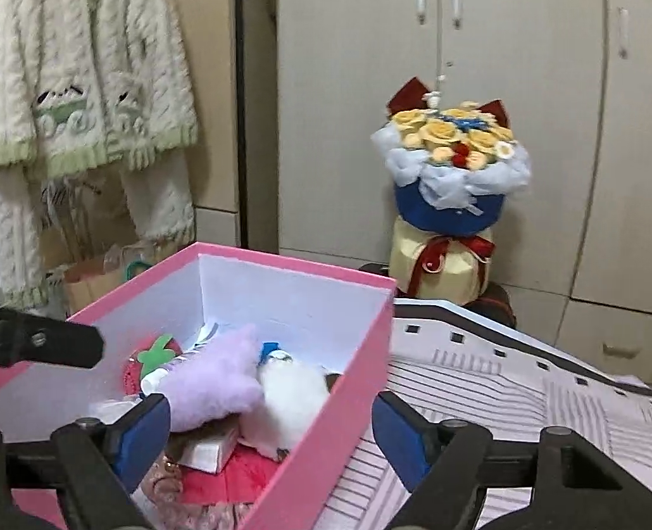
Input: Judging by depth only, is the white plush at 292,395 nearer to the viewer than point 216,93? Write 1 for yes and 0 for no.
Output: 1
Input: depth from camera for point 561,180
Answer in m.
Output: 0.890 metres
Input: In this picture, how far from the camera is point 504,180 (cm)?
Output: 69.6 centimetres
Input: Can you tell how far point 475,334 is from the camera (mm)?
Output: 534 millimetres
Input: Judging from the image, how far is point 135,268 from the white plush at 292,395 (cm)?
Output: 93.0 centimetres
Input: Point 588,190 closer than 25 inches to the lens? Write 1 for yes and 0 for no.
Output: 0
